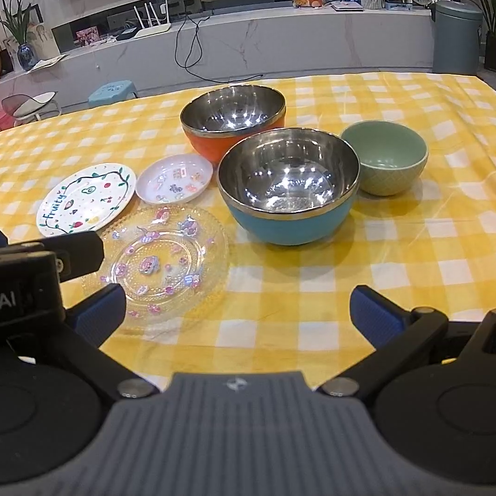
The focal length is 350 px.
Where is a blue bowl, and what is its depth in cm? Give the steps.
Location: (289, 184)
Edges: (225, 203), (359, 167)
Apparent size = sqrt((359 - 225)**2 + (203 - 167)**2) = 139 px
Physical size ~ 12.2 cm
Distance from the camera = focal length * physical size / apparent size = 350 * 12.2 / 139 = 30.7 cm
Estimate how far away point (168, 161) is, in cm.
45.6
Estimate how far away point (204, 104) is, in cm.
44.9
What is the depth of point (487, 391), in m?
0.047
